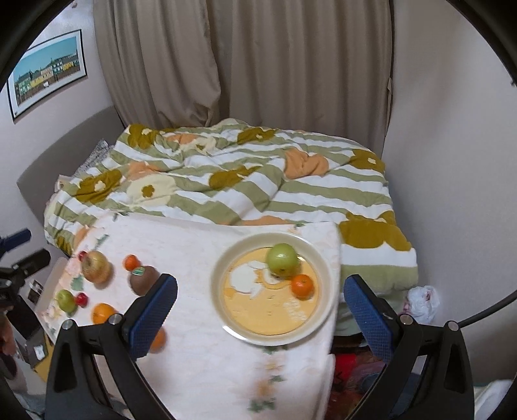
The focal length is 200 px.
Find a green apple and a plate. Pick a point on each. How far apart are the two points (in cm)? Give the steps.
Green apple: pixel (282, 261), depth ≈ 29.9 cm
Plate: pixel (323, 299), depth ≈ 28.0 cm
Gap across the image ≈ 8.7 cm
Depth gap = 29.9 - 28.0 = 1.9 cm
Straight-line distance = √(gap across the image² + depth gap²) = √(8.7² + 1.9²) = 8.9 cm
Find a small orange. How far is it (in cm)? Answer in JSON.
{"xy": [302, 285], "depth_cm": 28.3}
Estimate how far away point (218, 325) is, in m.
0.279
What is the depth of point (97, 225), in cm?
44.8
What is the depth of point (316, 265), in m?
0.325
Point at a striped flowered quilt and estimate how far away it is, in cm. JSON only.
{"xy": [230, 172], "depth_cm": 81.8}
